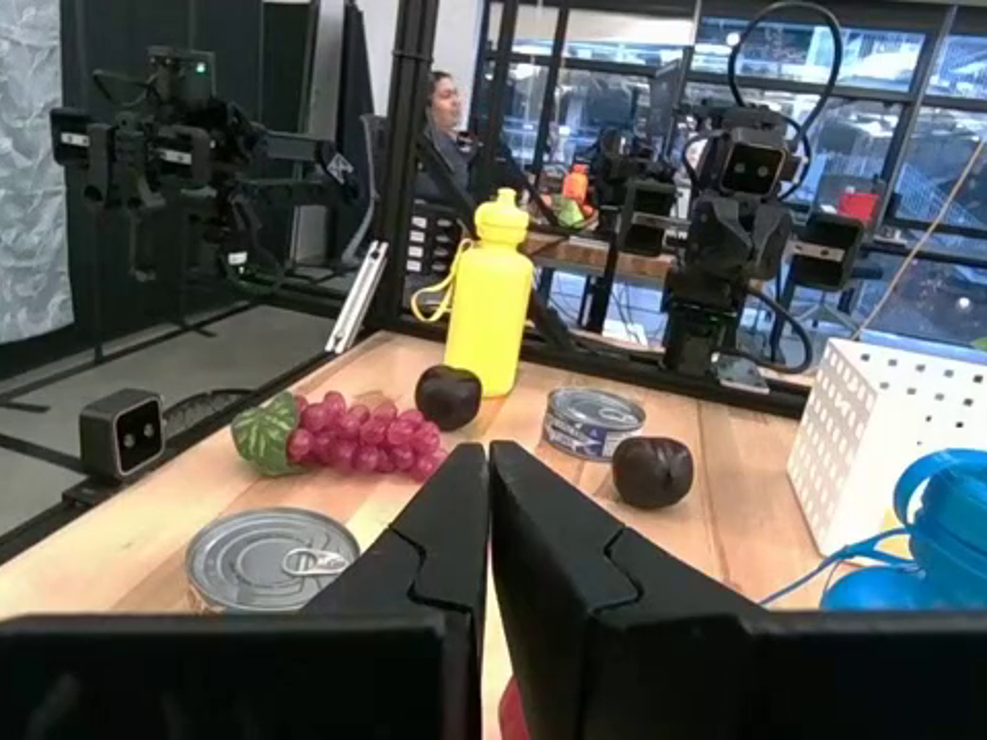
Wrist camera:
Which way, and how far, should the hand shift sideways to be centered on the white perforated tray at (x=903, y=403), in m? From here, 0.280 m right.
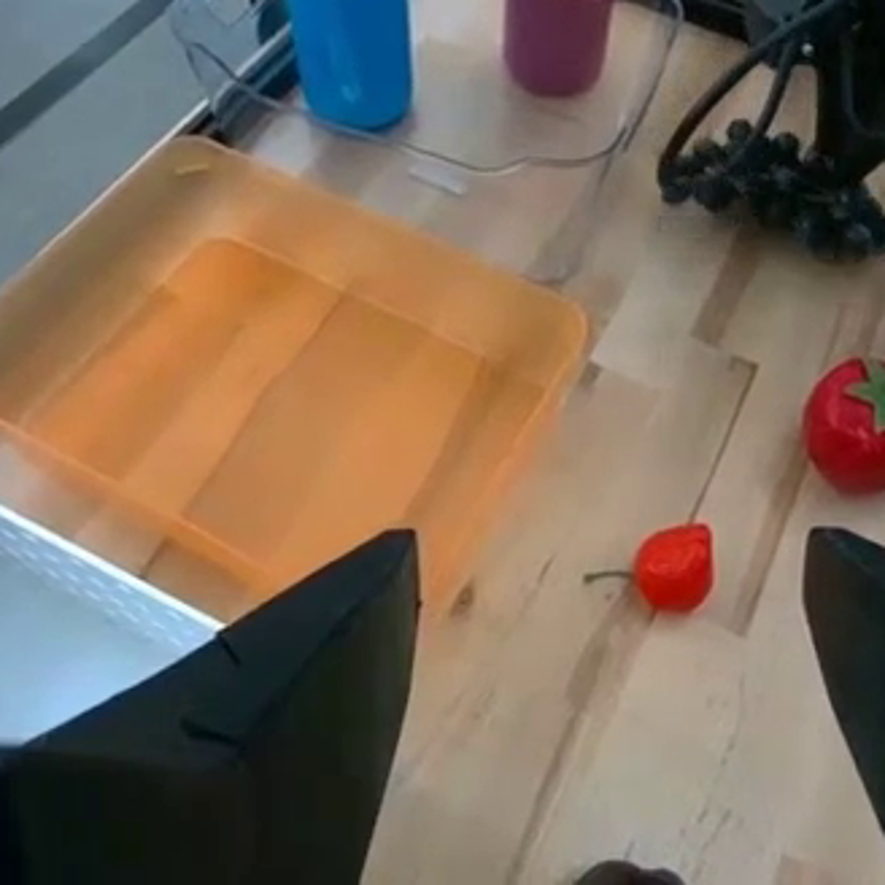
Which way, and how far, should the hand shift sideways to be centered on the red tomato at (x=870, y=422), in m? From here, 0.146 m right.
